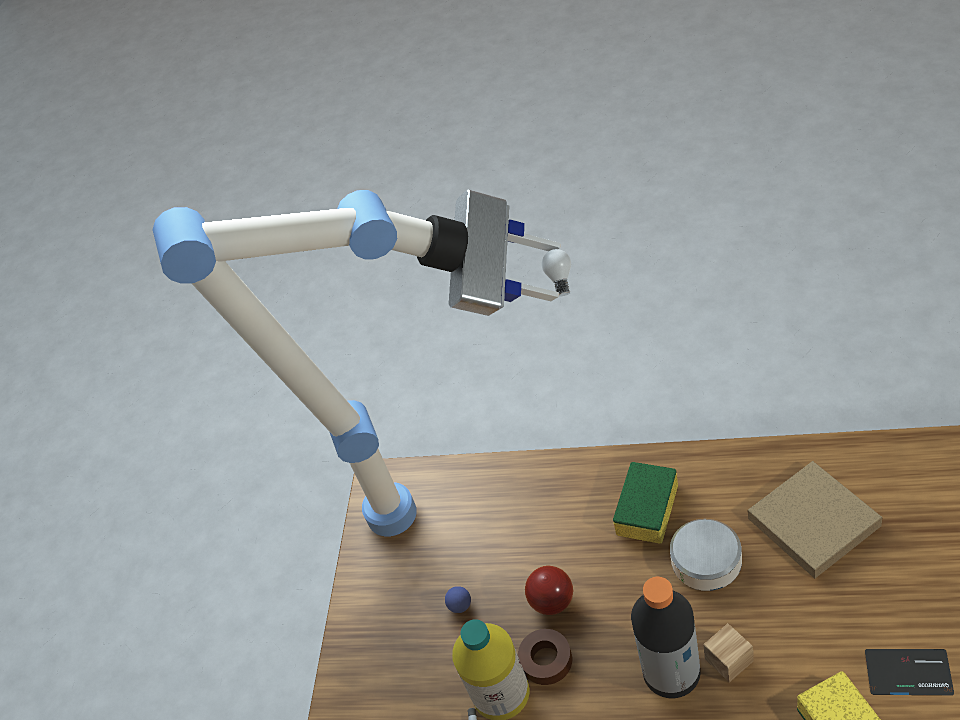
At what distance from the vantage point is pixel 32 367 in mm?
3174

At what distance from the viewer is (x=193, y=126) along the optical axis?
12.603 feet

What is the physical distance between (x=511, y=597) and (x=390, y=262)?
190.1 cm

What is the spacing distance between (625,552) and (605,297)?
157.2cm

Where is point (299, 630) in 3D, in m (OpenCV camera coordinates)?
(-0.398, 0.597, 2.412)

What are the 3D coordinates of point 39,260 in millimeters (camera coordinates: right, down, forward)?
(-1414, -319, 3509)

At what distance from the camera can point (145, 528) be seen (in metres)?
2.692

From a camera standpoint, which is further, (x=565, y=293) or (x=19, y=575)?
(x=19, y=575)

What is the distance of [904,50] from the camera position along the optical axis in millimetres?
3308

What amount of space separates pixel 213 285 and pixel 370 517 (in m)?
0.464

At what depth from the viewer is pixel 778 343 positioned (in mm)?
2666

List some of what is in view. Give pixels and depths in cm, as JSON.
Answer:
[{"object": "sponge", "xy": [645, 502], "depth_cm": 137.5}]

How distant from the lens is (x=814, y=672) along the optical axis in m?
1.227

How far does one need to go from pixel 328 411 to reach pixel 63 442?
192.2cm

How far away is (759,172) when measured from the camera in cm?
308.4

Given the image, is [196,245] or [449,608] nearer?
[196,245]

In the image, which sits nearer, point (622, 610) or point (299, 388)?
point (299, 388)

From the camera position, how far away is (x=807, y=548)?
130.4cm
